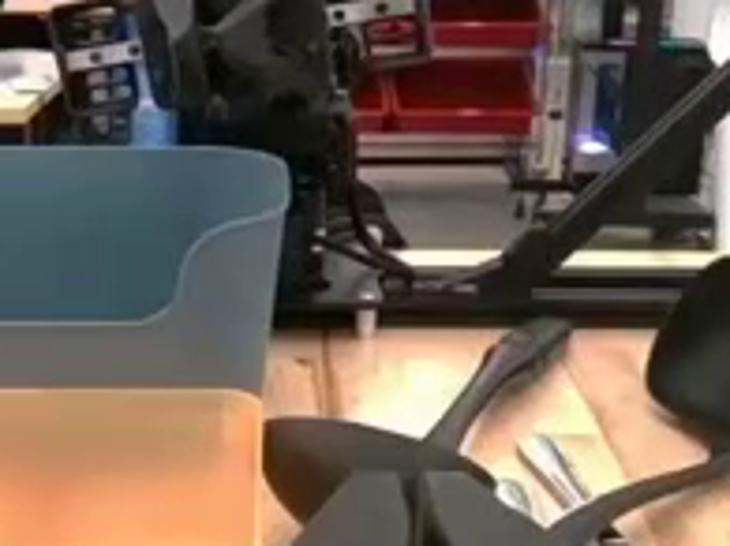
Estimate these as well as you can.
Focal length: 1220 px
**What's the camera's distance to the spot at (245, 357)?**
553 millimeters

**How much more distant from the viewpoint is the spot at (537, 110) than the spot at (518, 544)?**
3974 millimeters

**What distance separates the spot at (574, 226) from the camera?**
797 millimeters

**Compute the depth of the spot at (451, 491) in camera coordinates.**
99 millimeters

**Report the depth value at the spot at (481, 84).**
4045 millimeters

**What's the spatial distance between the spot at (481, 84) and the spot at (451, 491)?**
4013 millimeters

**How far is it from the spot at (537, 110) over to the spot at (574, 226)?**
3330 millimeters

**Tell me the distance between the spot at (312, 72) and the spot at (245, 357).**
139 millimeters

